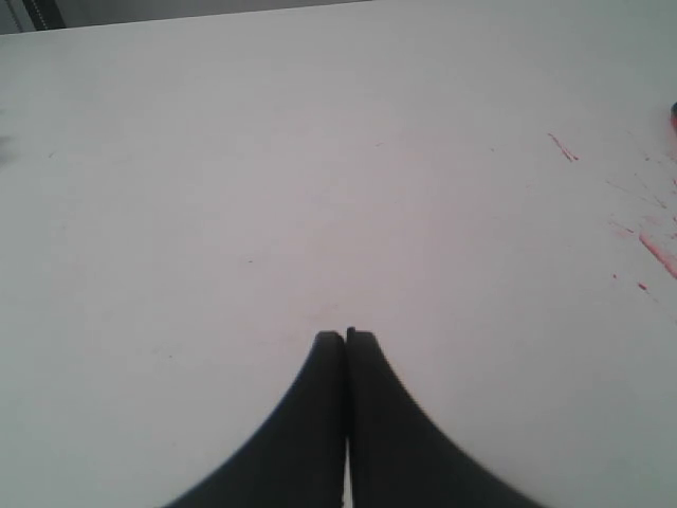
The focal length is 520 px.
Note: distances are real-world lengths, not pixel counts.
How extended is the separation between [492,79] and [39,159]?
1.426ft

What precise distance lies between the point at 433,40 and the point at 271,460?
607mm

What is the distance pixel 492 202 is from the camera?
0.394 metres

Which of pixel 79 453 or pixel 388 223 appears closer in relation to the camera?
pixel 79 453

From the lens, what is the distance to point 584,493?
9.15 inches

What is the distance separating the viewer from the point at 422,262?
348 mm

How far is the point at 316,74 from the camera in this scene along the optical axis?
55.9 cm

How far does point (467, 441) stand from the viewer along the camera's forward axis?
25.3cm

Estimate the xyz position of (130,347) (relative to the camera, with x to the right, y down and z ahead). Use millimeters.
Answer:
(-120, 68, 306)

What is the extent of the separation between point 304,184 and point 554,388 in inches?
9.25

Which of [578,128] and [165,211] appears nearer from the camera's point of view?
[165,211]

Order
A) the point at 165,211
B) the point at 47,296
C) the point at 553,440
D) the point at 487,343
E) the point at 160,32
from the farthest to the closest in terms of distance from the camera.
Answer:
the point at 160,32
the point at 165,211
the point at 47,296
the point at 487,343
the point at 553,440

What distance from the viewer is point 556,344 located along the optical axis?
293mm

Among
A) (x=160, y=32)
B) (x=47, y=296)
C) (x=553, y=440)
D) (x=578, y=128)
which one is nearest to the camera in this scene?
(x=553, y=440)

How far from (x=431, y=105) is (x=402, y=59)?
99 millimetres

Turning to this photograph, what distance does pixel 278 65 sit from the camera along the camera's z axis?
1.894 feet

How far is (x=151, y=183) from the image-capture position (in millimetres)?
428

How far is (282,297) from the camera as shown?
0.329 meters

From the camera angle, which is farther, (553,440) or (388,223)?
(388,223)

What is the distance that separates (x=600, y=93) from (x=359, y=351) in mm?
493

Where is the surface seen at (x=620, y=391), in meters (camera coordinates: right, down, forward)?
(0.145, 0.082, 0.268)

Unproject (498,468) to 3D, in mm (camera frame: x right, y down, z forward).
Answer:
(75, 109, 242)

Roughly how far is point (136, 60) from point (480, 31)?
40.0 cm
